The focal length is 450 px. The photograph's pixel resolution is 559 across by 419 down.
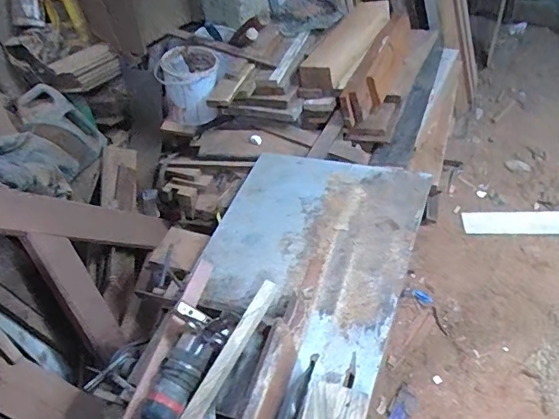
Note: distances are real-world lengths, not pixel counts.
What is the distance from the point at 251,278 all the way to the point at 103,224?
566mm

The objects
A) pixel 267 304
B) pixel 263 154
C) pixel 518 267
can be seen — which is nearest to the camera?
pixel 267 304

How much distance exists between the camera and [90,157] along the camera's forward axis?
1.567 meters

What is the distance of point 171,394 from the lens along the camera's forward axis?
2.869ft

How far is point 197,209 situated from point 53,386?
2.269 feet

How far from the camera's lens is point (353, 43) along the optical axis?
5.477ft

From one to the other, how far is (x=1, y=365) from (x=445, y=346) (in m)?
1.284

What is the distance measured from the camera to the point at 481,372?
1422 millimetres

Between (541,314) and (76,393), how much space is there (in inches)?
57.15

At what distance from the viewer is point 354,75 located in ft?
4.999

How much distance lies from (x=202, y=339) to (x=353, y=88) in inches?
36.65

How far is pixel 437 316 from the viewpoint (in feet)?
5.120

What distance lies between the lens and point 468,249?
174.7cm

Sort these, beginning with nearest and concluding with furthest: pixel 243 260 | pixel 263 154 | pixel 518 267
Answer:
pixel 243 260, pixel 263 154, pixel 518 267

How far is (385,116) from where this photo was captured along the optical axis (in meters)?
1.555

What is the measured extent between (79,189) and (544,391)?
64.08 inches

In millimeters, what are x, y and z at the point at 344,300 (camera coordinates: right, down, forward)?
(145, 205, 1026)

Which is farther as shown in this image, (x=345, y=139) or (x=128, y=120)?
(x=128, y=120)

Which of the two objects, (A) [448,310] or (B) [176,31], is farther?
(B) [176,31]

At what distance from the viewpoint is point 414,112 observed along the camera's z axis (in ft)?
5.387

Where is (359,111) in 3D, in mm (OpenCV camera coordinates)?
(251, -308, 1438)

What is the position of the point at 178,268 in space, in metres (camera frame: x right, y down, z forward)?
(-0.274, 0.161, 1.226)
